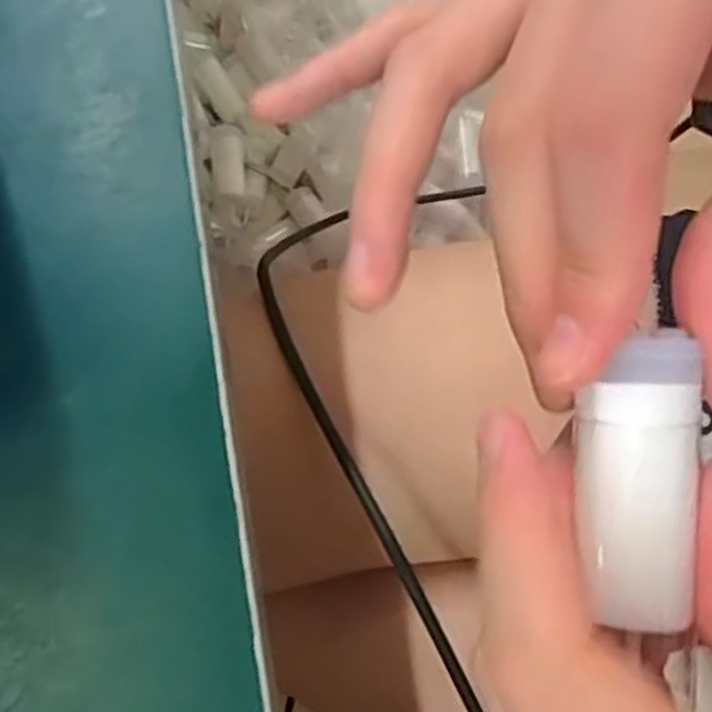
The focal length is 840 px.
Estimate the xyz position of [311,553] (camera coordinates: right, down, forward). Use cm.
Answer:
(-1.9, 8.2, 34.9)

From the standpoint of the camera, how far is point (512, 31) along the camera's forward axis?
0.156m

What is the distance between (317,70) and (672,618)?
0.407 ft

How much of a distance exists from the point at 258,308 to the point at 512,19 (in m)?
0.194

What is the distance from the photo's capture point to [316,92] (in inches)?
6.94

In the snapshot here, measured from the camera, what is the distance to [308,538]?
0.347 meters

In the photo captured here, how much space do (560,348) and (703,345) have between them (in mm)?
23

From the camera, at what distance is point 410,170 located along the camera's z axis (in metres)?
0.152

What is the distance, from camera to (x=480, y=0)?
0.155m

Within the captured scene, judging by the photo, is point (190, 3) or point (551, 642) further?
point (190, 3)

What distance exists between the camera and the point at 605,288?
0.432ft

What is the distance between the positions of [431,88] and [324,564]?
243 millimetres

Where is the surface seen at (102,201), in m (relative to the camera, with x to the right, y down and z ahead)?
(-0.062, -0.037, 0.200)

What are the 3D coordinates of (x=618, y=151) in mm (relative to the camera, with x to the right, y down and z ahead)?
(39, -30, 125)

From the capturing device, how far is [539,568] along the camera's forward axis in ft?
0.408

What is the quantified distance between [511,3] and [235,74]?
42.3 cm

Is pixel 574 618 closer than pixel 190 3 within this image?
Yes

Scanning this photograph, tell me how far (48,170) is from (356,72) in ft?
0.250

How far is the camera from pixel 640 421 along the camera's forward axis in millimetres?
137

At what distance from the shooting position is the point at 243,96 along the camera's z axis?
548 millimetres
